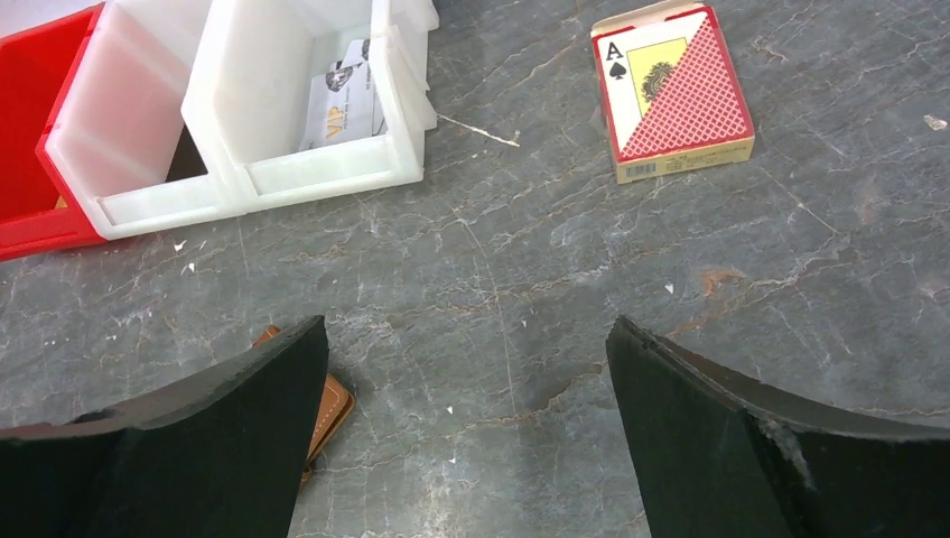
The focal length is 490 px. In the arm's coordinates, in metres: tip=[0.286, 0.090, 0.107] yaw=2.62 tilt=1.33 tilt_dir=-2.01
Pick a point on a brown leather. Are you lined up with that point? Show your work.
Brown leather: pixel (337, 402)
Where the gripper would land if it went straight down: (532, 385)
Error right in the picture ≈ -0.096 m
Error up in the picture ≈ -0.007 m
Picture right, in the arm's axes = (cos(yaw), sin(yaw)) = (cos(2.62), sin(2.62)) = (-0.867, 0.498)
Picture up, in the arm's axes = (-sin(yaw), cos(yaw)) = (-0.498, -0.867)
Move = error right * picture right + error up * picture up = -0.096 * (-0.867, 0.498) + (-0.007) * (-0.498, -0.867) = (0.087, -0.042) m
New position = tip + move = (0.286, 0.090) + (0.087, -0.042) = (0.373, 0.048) m
Length of the move = sqrt(0.087^2 + (-0.042)^2) = 0.097 m
Lined up (within 0.02 m)? 0.097 >= 0.02, so no
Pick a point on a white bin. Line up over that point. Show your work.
White bin: pixel (271, 39)
Where the gripper would land if it went straight down: (532, 385)
Error right in the picture ≈ -0.161 m
Error up in the picture ≈ 0.238 m
Picture right, in the arm's axes = (cos(yaw), sin(yaw)) = (cos(2.62), sin(2.62)) = (-0.867, 0.498)
Picture up, in the arm's axes = (-sin(yaw), cos(yaw)) = (-0.498, -0.867)
Move = error right * picture right + error up * picture up = -0.161 * (-0.867, 0.498) + 0.238 * (-0.498, -0.867) = (0.021, -0.287) m
New position = tip + move = (0.286, 0.090) + (0.021, -0.287) = (0.307, -0.197) m
Length of the move = sqrt(0.021^2 + (-0.287)^2) = 0.288 m
Lined up already (within 0.02 m)? 0.288 >= 0.02, so no
